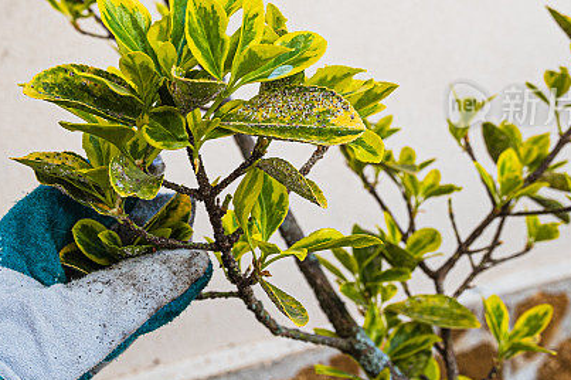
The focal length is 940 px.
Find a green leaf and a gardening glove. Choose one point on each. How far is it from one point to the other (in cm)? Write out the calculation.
Green leaf: at (298, 116), depth: about 39.6 cm
Gardening glove: at (17, 352), depth: about 46.9 cm
Offset in the image plane: about 17.7 cm
Depth offset = 46.9 - 39.6 = 7.3 cm
Total distance = sqrt(offset in the image plane^2 + depth offset^2) = sqrt(17.7^2 + 7.3^2) = 19.1 cm
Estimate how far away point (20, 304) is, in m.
0.48
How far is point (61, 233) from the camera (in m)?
0.52
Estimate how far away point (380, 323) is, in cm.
66.9
